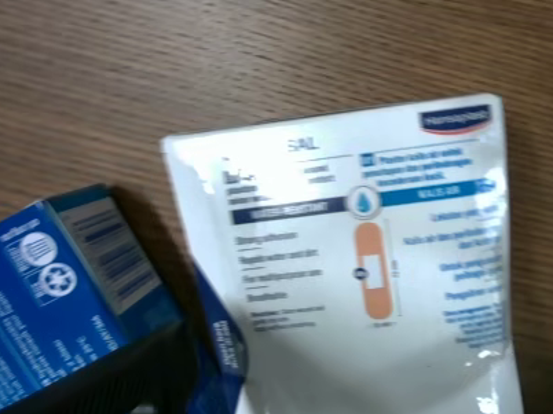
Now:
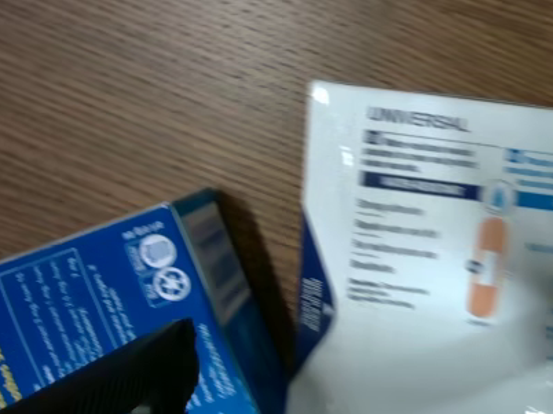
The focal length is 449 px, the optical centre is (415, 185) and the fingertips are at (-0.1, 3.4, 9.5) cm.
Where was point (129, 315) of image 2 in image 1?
[21, 316]
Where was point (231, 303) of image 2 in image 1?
[132, 293]
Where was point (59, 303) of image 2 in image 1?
out of view
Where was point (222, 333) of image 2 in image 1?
[118, 321]
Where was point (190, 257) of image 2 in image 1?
[72, 251]
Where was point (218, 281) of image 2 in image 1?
[111, 272]
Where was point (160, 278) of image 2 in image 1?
[45, 275]
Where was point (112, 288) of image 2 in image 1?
out of view
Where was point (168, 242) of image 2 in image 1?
[47, 238]
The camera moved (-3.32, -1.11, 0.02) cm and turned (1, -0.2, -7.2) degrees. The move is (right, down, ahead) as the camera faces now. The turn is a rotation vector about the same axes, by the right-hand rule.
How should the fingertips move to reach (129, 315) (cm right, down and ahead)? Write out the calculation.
Same point in image 1: (21, 316)
Lens distortion: small
Without the rotation = (21, 316) rotated by (-1, 0.2, 7.2) degrees = (8, 274)
Shift in x = 8 - 129 = -121 px
Pixels from centre = 8 - 415 = -407 px
Depth = (focal length * move right - pixels from centre * move ahead) / shift = (449 * (-3.32) - (-407) * 0.02) / (-121) = (-1490.68 - (-8.14)) / (-121) = -1482.54 / (-121) = 12.3 cm
Right of the camera = (x - centre x) * depth / focal length = (129 - 415) * 12.3 / 449 = -7.8 cm
Down from the camera = (y - centre y) * depth / focal length = (315 - 185) * 12.3 / 449 = 3.6 cm
From the fingertips = (right, down, depth) - fingertips = (-7.8, 3.6, 12.3) - (-0.1, 3.4, 9.5) = (-7.7, 0.2, 2.8) cm
Between the fingers? no
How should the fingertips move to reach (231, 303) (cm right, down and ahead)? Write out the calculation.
Same point in image 1: (132, 293)
Lens distortion: small
Without the rotation = (132, 293) rotated by (-1, 0.2, 7.2) degrees = (121, 265)
Shift in x = 121 - 231 = -110 px
Pixels from centre = 121 - 415 = -294 px
Depth = (focal length * move right - pixels from centre * move ahead) / shift = (449 * (-3.32) - (-294) * 0.02) / (-110) = (-1490.68 - (-5.88)) / (-110) = -1484.8 / (-110) = 13.5 cm
Right of the camera = (x - centre x) * depth / focal length = (231 - 415) * 13.5 / 449 = -5.5 cm
Down from the camera = (y - centre y) * depth / focal length = (303 - 185) * 13.5 / 449 = 3.5 cm
From the fingertips = (right, down, depth) - fingertips = (-5.5, 3.5, 13.5) - (-0.1, 3.4, 9.5) = (-5.4, 0.1, 4.0) cm
Between the fingers? no
